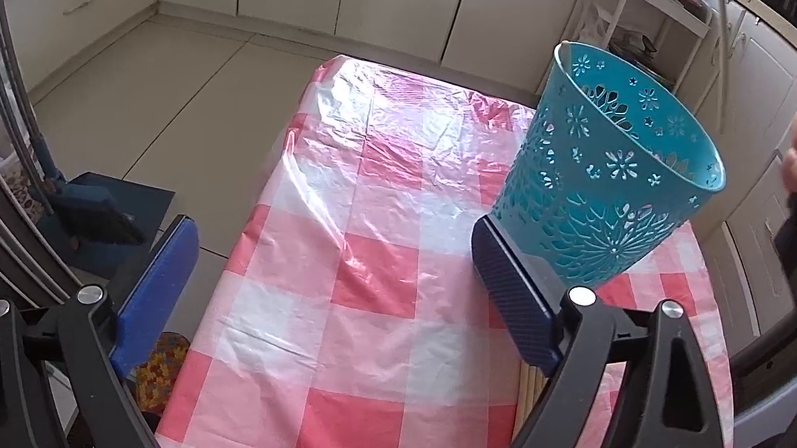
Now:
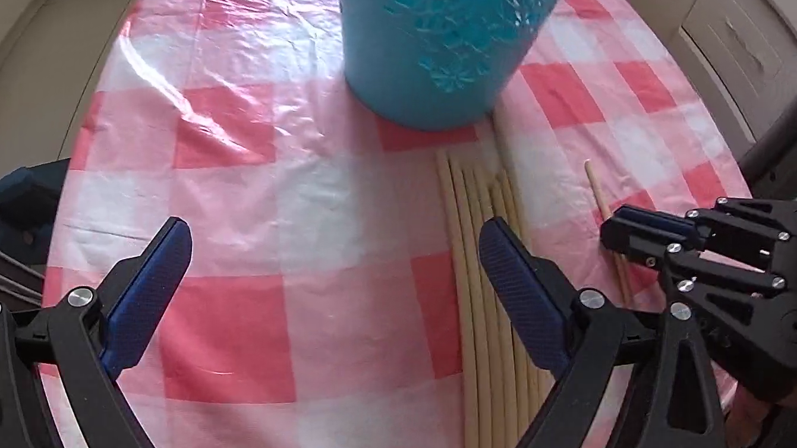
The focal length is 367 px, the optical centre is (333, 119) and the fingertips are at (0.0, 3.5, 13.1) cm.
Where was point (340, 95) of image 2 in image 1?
[467, 274]
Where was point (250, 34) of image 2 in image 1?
[403, 195]
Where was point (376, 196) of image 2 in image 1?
[477, 359]
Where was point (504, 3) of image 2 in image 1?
[615, 262]
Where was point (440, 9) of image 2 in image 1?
[576, 257]
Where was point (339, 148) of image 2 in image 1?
[459, 318]
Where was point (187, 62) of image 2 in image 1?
[349, 205]
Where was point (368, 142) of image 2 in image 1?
[480, 317]
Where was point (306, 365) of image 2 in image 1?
out of view
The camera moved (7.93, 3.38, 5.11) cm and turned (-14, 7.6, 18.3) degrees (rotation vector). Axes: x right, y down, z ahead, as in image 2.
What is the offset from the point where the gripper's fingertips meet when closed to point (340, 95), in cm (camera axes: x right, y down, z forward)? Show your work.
Match in image 1: (467, 274)
Lens distortion: too large to triangulate
Depth by eye: about 20.9 cm
Right of the camera = (x - centre x) * depth / focal length = (340 - 333) * 20.9 / 367 = 0.4 cm
Down from the camera = (y - centre y) * depth / focal length = (95 - 119) * 20.9 / 367 = -1.4 cm
Offset = (right, down, depth) - fingertips = (0.4, -1.4, 20.9) - (0.0, 3.5, 13.1) = (0.4, -4.9, 7.8) cm
Would closing now pinch that exact spot? no
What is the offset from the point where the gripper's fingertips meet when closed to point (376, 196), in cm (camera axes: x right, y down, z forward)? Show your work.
Match in image 1: (477, 359)
Lens distortion: too large to triangulate
Depth by eye: about 17.0 cm
Right of the camera: about 2.1 cm
Down from the camera: about 3.7 cm
Offset = (right, down, depth) - fingertips = (2.1, 3.7, 17.0) - (0.0, 3.5, 13.1) = (2.1, 0.2, 3.9) cm
Would closing now pinch that exact spot? no
